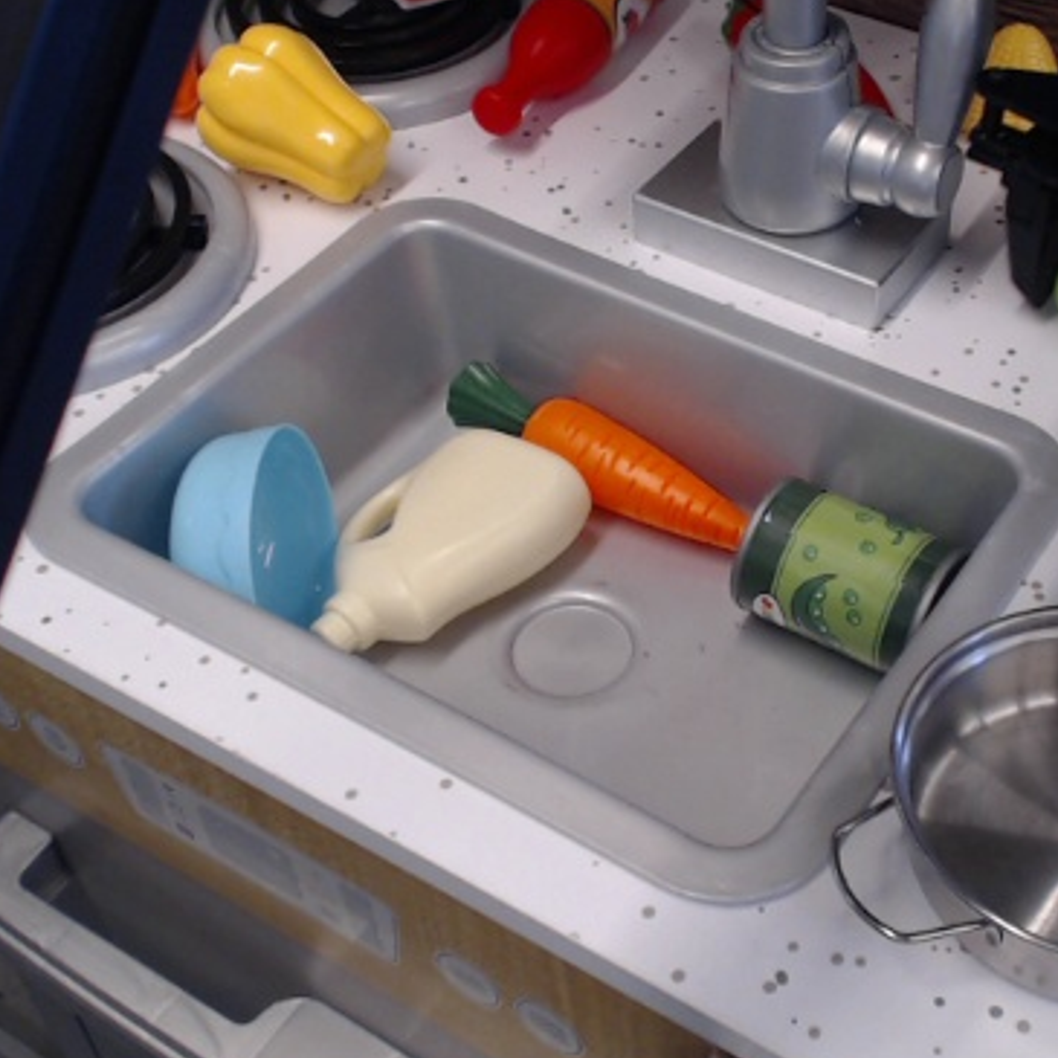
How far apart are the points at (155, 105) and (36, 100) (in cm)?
1.4
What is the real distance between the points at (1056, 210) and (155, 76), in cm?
37.6
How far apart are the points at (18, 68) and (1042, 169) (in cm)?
37.7
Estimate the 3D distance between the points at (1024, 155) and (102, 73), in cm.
37.0
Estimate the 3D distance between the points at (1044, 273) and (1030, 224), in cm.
2.7
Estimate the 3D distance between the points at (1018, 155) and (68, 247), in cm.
36.9
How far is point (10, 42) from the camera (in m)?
0.164
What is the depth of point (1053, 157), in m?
0.507
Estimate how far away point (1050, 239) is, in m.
0.528
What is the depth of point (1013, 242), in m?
0.526
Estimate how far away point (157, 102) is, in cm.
17.8
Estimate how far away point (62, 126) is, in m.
0.170
